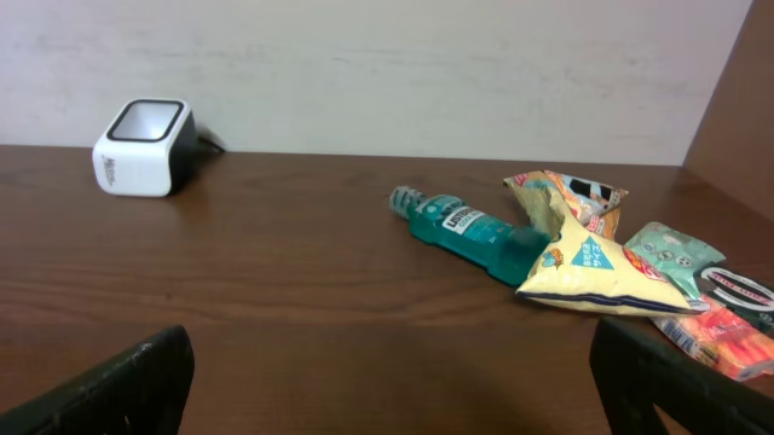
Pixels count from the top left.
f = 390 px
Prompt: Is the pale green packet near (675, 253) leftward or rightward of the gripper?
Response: right

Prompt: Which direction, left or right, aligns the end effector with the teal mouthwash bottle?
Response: right

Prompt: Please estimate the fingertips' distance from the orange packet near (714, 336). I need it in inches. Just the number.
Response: 13.2

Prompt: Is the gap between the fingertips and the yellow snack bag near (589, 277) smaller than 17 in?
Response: Yes.

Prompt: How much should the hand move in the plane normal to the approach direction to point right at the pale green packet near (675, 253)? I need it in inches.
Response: 11.1 right / 4.7 down

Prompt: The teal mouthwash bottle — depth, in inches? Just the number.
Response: 14.8

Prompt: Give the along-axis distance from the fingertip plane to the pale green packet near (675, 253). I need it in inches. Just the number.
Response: 10.2

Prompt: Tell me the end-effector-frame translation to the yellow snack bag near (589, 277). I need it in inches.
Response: 6.4 right / 4.0 down / 7.6 forward

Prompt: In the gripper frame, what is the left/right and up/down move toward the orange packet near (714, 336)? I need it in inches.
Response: 10.1 right / 5.5 down

